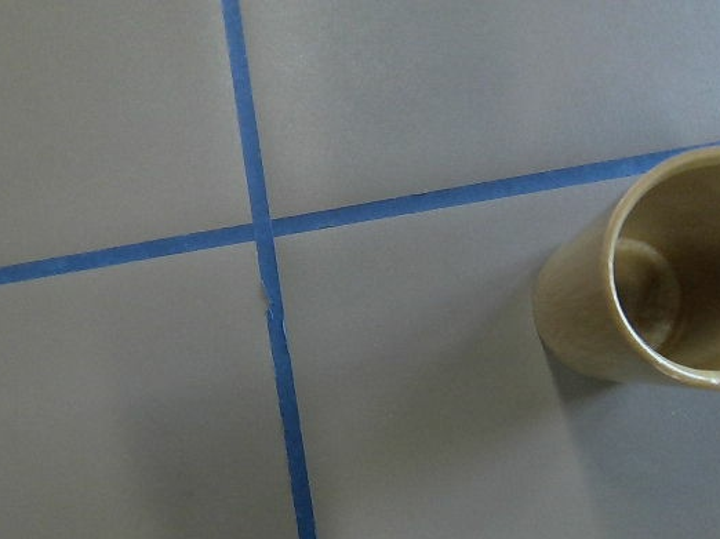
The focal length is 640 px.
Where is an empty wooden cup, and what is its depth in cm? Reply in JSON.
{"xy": [693, 276], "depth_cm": 31.5}
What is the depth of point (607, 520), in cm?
33.8
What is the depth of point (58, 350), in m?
0.362
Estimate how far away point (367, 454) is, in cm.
34.8
